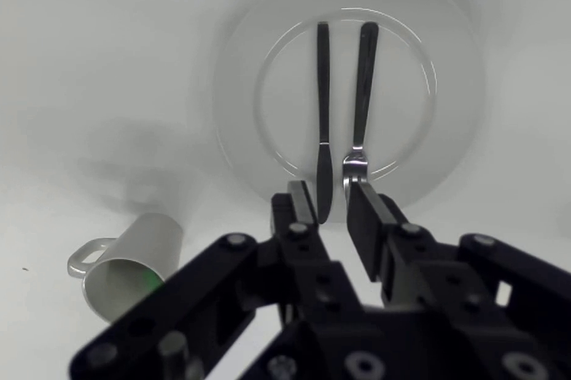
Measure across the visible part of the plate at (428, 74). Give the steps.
Real size ≈ 25.2 cm
Opposite edges: (216, 122), (481, 58)
Size in pixels = √((481 - 216)² + (122 - 58)²) = 273 px
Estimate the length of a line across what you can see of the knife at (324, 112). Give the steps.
Real size ≈ 20.7 cm
Opposite edges: (324, 22), (324, 222)
Size in pixels = 222 - 22 = 200 px
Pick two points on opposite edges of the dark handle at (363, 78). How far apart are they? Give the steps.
Real size ≈ 12.0 cm
Opposite edges: (356, 146), (370, 22)
Size in pixels = √((370 - 356)² + (146 - 22)²) = 125 px
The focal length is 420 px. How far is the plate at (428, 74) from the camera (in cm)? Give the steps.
Depth = focal length × real size / size in pixels = 420 × 25.2 / 273 = 38.8 cm
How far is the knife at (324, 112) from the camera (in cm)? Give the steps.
Depth = focal length × real size / size in pixels = 420 × 20.7 / 200 = 43.5 cm
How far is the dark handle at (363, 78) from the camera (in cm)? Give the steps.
Depth = focal length × real size / size in pixels = 420 × 12.0 / 125 = 40.3 cm
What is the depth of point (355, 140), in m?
0.425
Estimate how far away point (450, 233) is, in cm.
47.2
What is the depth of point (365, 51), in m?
0.396
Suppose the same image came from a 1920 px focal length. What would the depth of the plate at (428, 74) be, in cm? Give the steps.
Depth = focal length × real size / size in pixels = 1920 × 25.2 / 273 = 177.2 cm
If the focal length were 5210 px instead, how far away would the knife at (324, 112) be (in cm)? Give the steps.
Depth = focal length × real size / size in pixels = 5210 × 20.7 / 200 = 539.2 cm
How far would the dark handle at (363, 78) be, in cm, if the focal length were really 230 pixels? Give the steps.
Depth = focal length × real size / size in pixels = 230 × 12.0 / 125 = 22.1 cm
